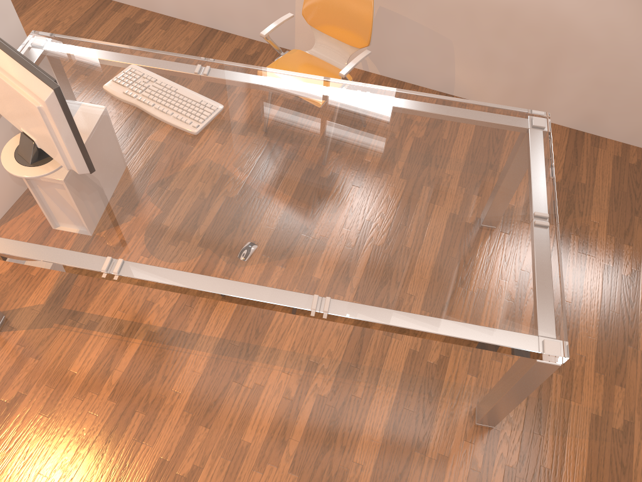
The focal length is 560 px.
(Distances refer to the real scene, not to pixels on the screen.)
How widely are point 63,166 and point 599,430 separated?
7.65 ft

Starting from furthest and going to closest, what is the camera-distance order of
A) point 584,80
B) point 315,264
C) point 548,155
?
point 584,80 → point 548,155 → point 315,264

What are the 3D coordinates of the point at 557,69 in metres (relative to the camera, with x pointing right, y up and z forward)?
(1.30, 0.95, 3.07)

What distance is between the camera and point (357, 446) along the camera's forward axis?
2.23 m

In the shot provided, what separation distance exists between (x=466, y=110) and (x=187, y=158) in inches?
44.5

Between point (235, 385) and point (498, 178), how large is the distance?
135 cm

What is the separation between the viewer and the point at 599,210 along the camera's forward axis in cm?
298

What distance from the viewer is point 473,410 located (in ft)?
7.66

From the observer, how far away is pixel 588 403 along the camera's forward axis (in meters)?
2.38

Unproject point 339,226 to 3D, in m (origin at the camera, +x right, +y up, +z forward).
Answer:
(0.06, 0.05, 1.91)

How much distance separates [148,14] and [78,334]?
7.68ft

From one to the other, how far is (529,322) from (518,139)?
0.80 m

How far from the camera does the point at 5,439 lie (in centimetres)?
218

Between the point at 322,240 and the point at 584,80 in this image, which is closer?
the point at 322,240

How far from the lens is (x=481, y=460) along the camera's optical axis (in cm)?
223

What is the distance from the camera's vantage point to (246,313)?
2.54 meters

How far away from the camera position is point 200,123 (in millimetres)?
2122

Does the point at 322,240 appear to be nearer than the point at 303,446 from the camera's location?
Yes

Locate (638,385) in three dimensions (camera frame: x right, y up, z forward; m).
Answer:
(1.39, -0.63, 2.44)

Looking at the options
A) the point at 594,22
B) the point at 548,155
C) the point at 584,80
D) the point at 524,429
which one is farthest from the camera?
the point at 584,80

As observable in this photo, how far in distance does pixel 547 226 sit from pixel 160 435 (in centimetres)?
168

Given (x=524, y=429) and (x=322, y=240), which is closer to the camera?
(x=322, y=240)

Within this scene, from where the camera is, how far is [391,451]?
223 centimetres
